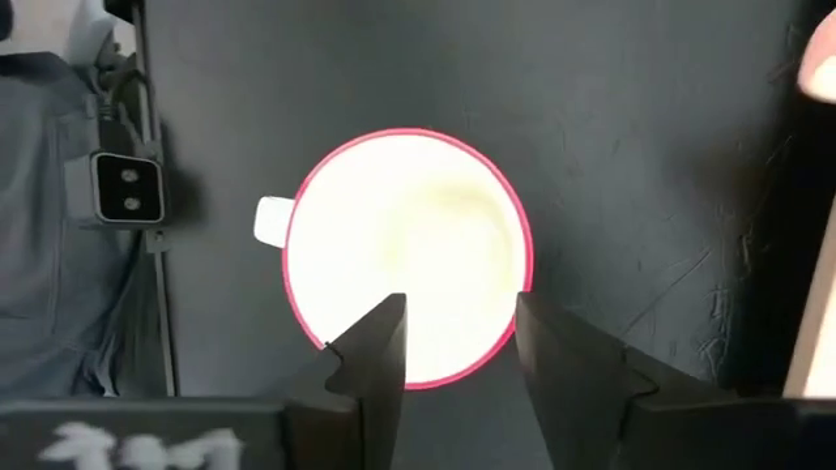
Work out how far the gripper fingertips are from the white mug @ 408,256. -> 4.1 cm
